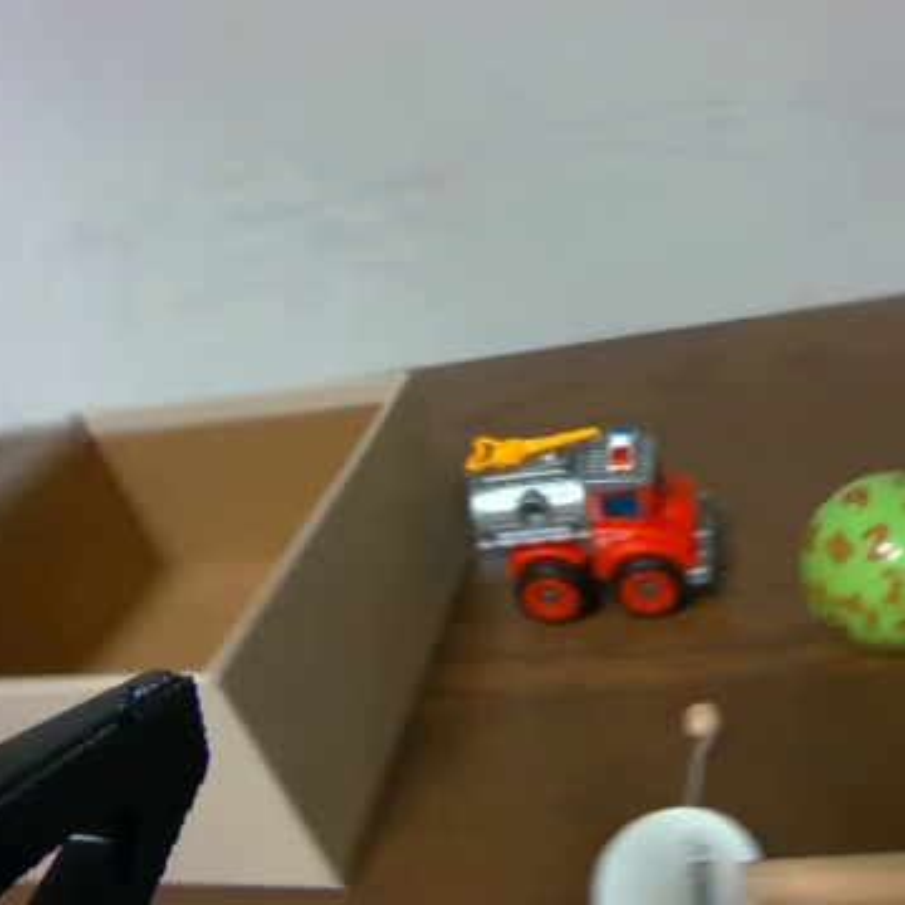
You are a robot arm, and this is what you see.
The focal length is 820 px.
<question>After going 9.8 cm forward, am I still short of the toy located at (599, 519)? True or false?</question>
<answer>True.</answer>
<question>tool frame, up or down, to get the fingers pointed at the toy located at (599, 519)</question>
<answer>down</answer>
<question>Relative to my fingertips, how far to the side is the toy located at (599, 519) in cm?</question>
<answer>right by 0.7</answer>
